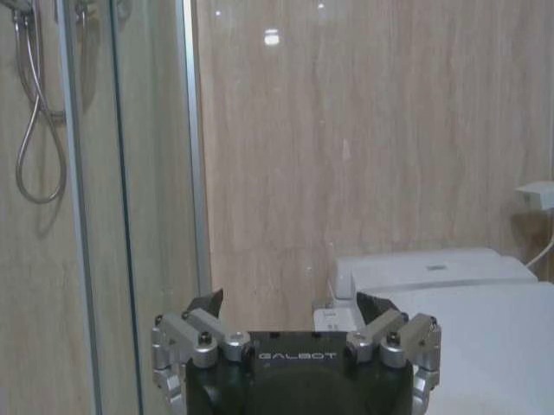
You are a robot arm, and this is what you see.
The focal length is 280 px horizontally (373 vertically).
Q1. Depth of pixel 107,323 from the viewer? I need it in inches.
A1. 16.0

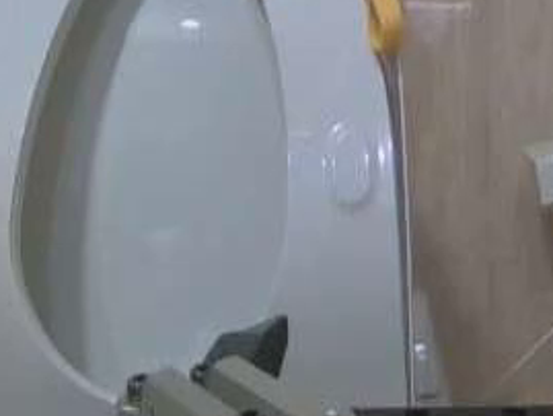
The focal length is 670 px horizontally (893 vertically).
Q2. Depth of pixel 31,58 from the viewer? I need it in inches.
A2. 22.0

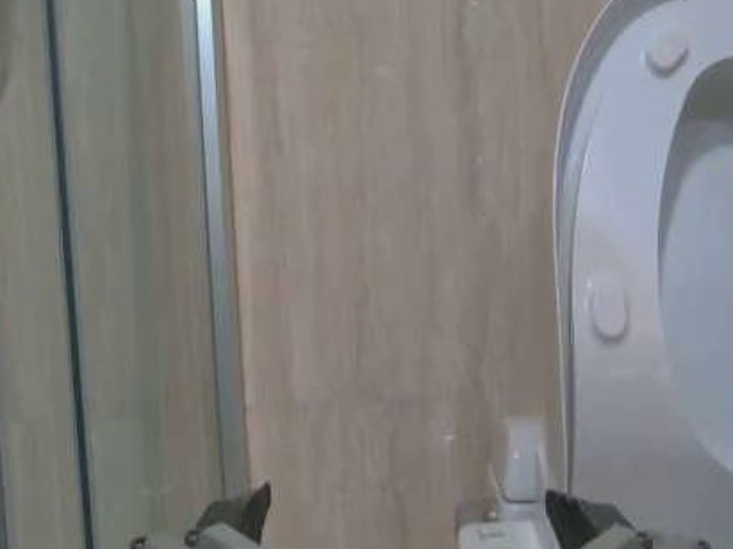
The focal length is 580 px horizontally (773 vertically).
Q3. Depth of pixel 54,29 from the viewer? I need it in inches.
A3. 18.9

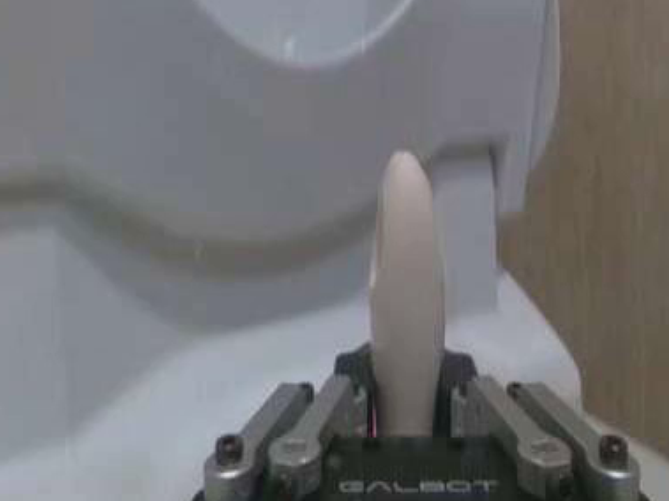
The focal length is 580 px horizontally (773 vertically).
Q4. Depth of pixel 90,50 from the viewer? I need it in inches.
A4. 8.0

